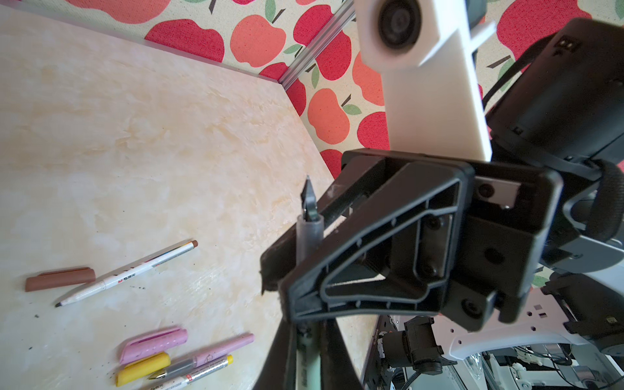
**Question:** I need to know: is pixel [559, 296] nearer the camera than pixel [269, 19] is?
**Answer:** Yes

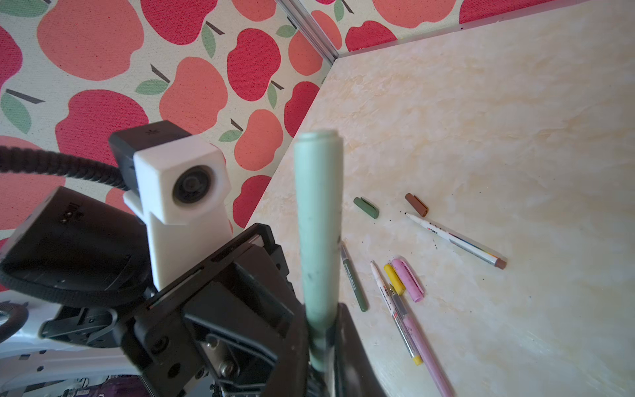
**Question:** I need to know: is pixel [345, 31] nearer the camera than pixel [492, 237] is?
**Answer:** No

